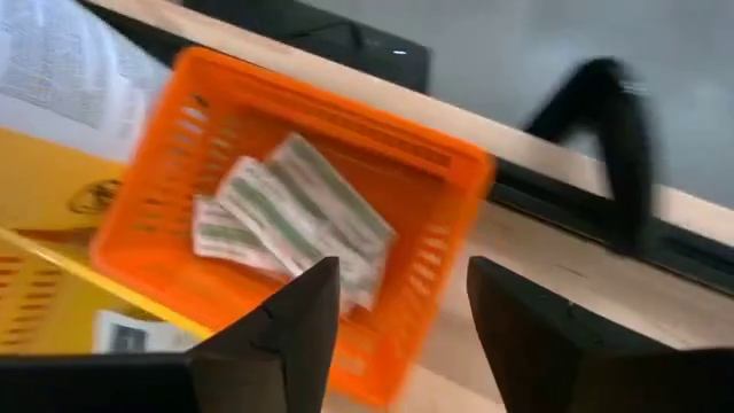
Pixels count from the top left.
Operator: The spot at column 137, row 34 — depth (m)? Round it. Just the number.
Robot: 0.22
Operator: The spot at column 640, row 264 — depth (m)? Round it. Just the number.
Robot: 0.19
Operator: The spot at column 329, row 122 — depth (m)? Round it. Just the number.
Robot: 0.19
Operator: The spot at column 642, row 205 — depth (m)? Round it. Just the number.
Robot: 0.16
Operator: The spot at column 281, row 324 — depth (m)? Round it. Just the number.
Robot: 0.07
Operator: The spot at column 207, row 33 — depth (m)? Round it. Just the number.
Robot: 0.23
